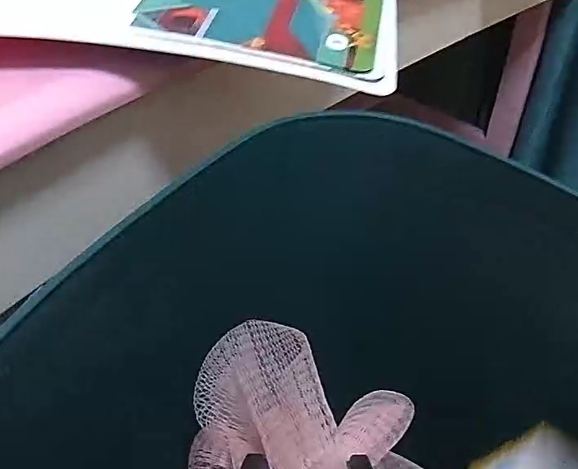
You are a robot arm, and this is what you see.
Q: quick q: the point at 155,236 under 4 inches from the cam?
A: Nope.
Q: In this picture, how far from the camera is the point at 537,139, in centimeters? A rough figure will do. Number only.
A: 117
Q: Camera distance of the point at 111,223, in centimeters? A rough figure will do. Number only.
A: 30
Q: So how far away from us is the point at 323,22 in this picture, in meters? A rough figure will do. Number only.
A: 0.27
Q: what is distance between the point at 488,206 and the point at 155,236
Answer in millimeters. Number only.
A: 128
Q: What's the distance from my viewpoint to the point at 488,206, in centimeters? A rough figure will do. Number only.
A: 23
